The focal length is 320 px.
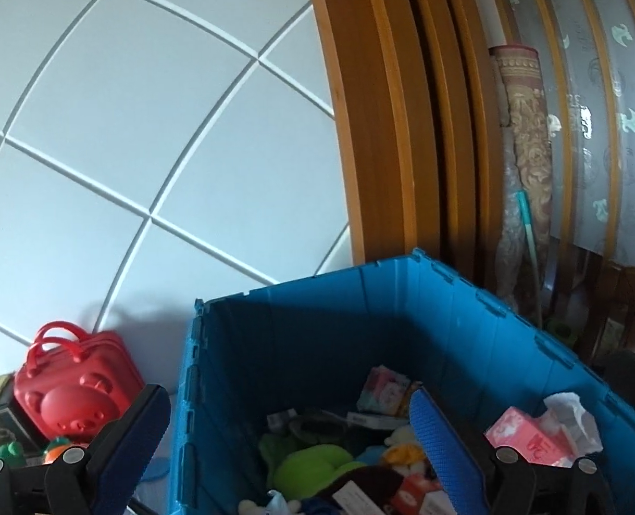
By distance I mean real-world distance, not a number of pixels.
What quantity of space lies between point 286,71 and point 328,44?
11.7cm

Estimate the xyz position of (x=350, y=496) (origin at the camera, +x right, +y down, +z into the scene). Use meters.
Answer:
(0.037, 0.227, 0.246)

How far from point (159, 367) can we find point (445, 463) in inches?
30.36

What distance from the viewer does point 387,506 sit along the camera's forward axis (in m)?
0.24

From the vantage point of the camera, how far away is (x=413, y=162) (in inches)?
25.91

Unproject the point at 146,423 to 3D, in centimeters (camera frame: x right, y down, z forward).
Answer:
(-5.4, 5.2, 8.1)

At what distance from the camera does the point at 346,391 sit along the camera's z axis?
59.5 cm

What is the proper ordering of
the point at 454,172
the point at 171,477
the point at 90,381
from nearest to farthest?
the point at 171,477 < the point at 90,381 < the point at 454,172

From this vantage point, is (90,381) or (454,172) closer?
(90,381)

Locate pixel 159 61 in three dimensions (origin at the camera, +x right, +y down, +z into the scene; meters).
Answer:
(-0.314, -0.425, 0.520)

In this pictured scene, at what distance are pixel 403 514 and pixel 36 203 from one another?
2.668 feet

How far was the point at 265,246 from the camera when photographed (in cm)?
73.0

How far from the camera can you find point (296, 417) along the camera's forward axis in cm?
54.0

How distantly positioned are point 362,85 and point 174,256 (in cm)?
54.4

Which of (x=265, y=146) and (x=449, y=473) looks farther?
(x=265, y=146)

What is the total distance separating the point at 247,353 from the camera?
1.730 feet

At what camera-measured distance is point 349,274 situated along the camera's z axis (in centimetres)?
54.7

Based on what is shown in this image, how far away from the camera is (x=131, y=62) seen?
0.49 metres

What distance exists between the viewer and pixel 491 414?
358mm

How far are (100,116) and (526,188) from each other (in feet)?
3.89

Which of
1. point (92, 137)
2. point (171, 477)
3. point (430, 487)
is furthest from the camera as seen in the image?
point (92, 137)

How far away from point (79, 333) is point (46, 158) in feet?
1.25

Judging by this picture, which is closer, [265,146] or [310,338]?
[310,338]
